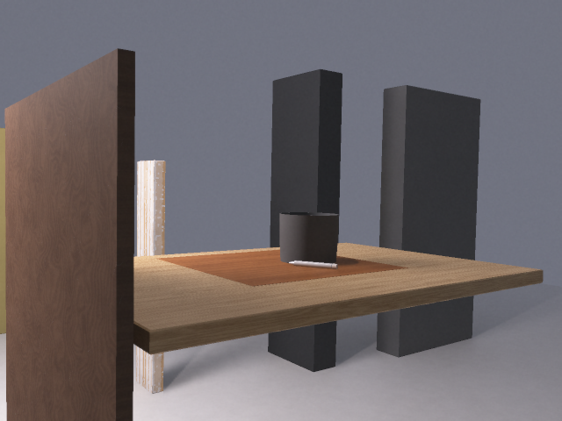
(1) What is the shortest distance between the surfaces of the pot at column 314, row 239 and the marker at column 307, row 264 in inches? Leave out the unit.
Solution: 0.7
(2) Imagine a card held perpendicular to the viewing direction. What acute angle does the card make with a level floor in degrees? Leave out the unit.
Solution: 87
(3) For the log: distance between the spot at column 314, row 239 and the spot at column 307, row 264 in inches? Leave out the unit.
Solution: 2.5
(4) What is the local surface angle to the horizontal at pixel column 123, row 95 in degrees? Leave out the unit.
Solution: 90
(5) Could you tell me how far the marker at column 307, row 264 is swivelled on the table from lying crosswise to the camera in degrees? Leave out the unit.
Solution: 24
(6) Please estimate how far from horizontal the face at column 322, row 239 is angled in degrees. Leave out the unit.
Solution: 88
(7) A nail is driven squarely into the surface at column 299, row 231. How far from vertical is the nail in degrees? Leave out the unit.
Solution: 89
